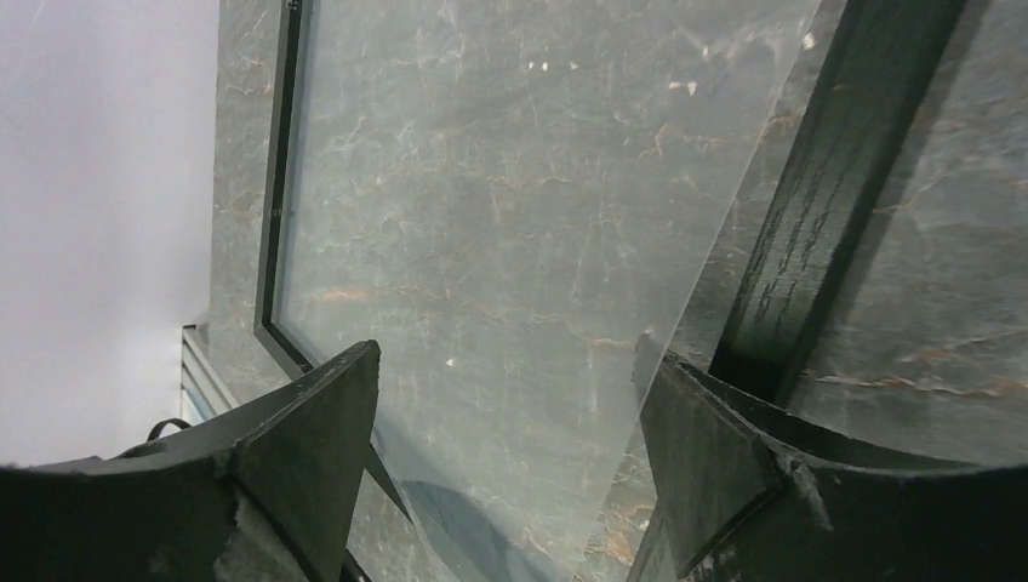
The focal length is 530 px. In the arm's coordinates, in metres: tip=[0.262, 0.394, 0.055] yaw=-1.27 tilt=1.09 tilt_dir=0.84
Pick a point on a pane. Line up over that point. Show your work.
Pane: pixel (530, 132)
Going straight down, the gripper lands at: (599, 339)
Gap right in the image: about -0.030 m
Gap up in the image: about 0.076 m
Image right, in the arm's axes = (cos(yaw), sin(yaw)) = (cos(-1.27), sin(-1.27)) = (0.296, -0.955)
Image up, in the arm's axes = (-sin(yaw), cos(yaw)) = (0.955, 0.296)
Move = gap right * image right + gap up * image up = -0.030 * (0.296, -0.955) + 0.076 * (0.955, 0.296) = (0.064, 0.051) m
New position = tip + move = (0.262, 0.394) + (0.064, 0.051) = (0.326, 0.445) m
Distance to move = sqrt(0.064^2 + 0.051^2) = 0.082 m
Lined up already (within 0.02 m)? 0.082 >= 0.02, so no
